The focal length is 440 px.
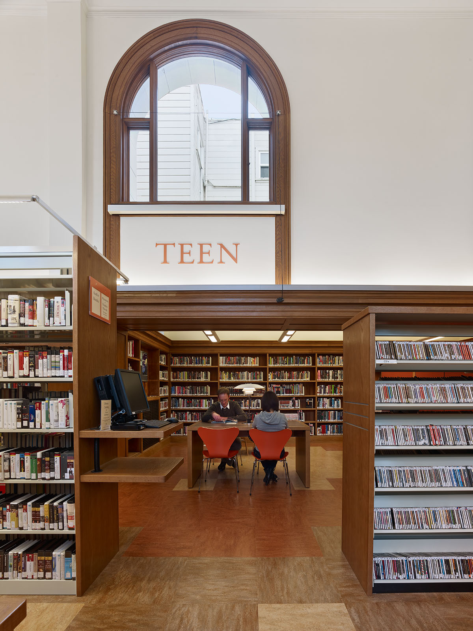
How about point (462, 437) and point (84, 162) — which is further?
point (84, 162)

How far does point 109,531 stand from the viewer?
147 inches

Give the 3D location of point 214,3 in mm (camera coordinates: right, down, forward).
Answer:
(-302, -4312, 6090)

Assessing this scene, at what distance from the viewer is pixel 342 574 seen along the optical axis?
346cm

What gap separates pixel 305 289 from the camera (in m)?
5.73

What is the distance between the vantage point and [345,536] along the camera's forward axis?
3758 millimetres

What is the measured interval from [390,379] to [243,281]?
292cm

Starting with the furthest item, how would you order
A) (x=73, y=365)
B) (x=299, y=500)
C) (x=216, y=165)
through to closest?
(x=216, y=165)
(x=299, y=500)
(x=73, y=365)

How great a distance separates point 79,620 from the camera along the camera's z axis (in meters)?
2.83

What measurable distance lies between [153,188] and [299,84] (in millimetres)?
2488

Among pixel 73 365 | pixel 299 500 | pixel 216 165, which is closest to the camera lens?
pixel 73 365

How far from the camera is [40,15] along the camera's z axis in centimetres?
614

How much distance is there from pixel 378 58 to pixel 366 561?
617 cm

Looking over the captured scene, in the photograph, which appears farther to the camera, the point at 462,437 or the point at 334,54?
the point at 334,54

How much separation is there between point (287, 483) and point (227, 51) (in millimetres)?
6227

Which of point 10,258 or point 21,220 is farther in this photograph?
point 21,220

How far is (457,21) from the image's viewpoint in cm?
613

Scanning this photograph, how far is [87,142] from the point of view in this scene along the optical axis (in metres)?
6.09

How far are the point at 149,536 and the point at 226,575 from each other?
3.77 feet

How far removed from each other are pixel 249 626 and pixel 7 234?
18.1 feet

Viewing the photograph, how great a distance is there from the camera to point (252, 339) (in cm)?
1068

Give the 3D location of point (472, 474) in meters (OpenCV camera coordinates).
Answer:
(1.76, 1.19, 3.29)

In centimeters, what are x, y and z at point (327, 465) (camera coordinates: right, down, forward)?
(157, 258, 759)
